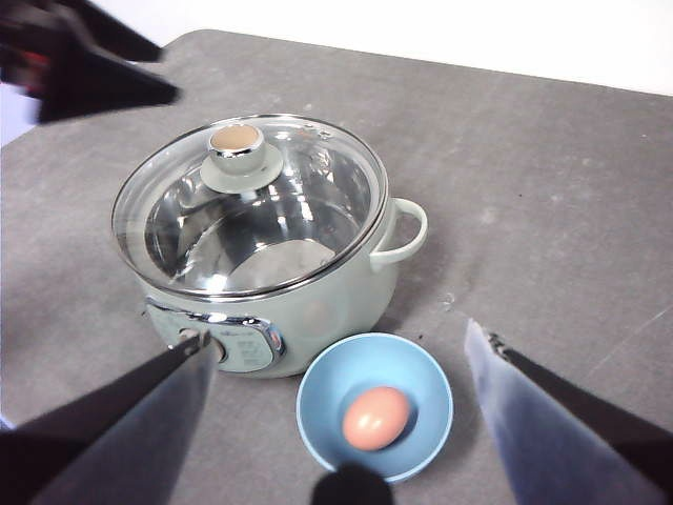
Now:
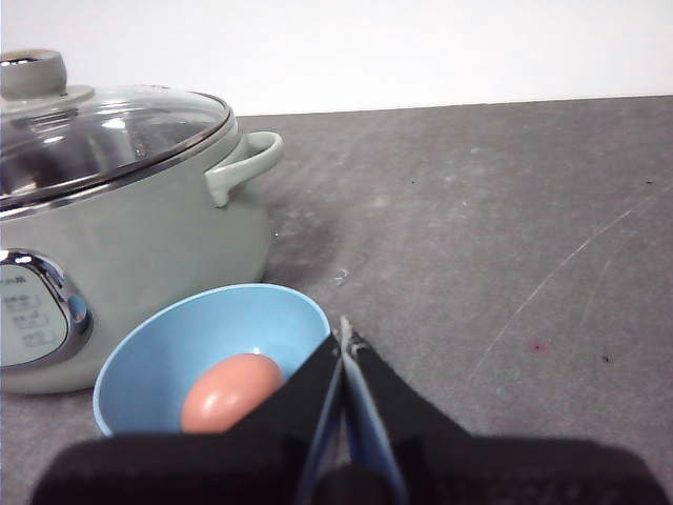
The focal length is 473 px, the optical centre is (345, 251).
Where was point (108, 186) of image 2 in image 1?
[309, 281]
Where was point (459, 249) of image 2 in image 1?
[551, 294]
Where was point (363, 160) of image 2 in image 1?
[476, 151]
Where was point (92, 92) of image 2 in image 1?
[280, 158]
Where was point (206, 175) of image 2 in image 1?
[370, 256]
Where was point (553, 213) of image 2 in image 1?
[644, 268]
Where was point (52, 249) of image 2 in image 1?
[270, 317]
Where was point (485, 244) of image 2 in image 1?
[575, 293]
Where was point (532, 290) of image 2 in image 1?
[605, 355]
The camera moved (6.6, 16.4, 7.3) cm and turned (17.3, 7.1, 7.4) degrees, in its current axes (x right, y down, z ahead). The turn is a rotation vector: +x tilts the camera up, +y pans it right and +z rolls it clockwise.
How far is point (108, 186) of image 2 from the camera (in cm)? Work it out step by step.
Same point in image 1: (309, 281)
Lens distortion: small
Corrected for the turn = (309, 281) rotated by (-17.3, -7.1, -7.4) degrees = (259, 443)
Parallax in y = 443 − 186 = 257 px
Pixels from centre = 443 − 251 = 192 px
Depth = (focal length × move down − pixels from centre × move ahead) / parallax = (473 × 16.4 − 192 × 7.3) / 257 = (7757.2 − 1401.6) / 257 = 6355.6 / 257 = 24.7 cm
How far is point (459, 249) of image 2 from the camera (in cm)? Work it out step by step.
Same point in image 1: (551, 294)
Lens distortion: small
Corrected for the turn = (551, 294) rotated by (-17.3, -7.1, -7.4) degrees = (509, 416)
Parallax in y = 416 − 249 = 167 px
Pixels from centre = 416 − 251 = 165 px
Depth = (focal length × move down − pixels from centre × move ahead) / parallax = (473 × 16.4 − 165 × 7.3) / 167 = (7757.2 − 1204.5) / 167 = 6552.7 / 167 = 39.2 cm
